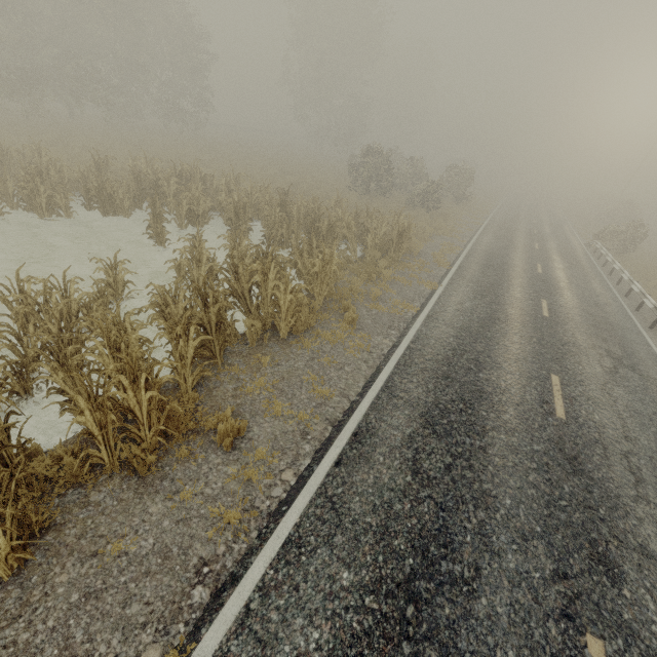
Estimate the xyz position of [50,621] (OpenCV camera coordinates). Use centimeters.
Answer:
(-274, 289, 324)

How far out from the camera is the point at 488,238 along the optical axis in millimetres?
20891

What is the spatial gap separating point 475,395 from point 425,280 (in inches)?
272

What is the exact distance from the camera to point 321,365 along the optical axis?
738cm

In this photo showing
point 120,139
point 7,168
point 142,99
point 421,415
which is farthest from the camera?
point 142,99

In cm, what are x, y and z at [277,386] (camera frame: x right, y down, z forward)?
(-102, 116, 657)

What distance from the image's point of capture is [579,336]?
35.1ft

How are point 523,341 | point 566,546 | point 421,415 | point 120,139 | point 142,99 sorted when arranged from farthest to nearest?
point 142,99
point 120,139
point 523,341
point 421,415
point 566,546

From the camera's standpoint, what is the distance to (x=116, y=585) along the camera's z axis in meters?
3.56

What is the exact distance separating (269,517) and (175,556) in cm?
116

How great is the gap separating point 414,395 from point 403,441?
4.31 feet

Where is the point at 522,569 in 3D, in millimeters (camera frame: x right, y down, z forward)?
(2492, 3100, 4230)

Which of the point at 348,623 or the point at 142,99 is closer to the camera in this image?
the point at 348,623

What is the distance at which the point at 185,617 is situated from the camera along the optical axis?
3426 mm

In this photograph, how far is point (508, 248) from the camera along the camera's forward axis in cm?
1931

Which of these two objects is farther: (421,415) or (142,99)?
(142,99)

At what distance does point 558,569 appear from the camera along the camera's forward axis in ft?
14.1

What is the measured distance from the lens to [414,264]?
1454cm

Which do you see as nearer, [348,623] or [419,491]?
[348,623]
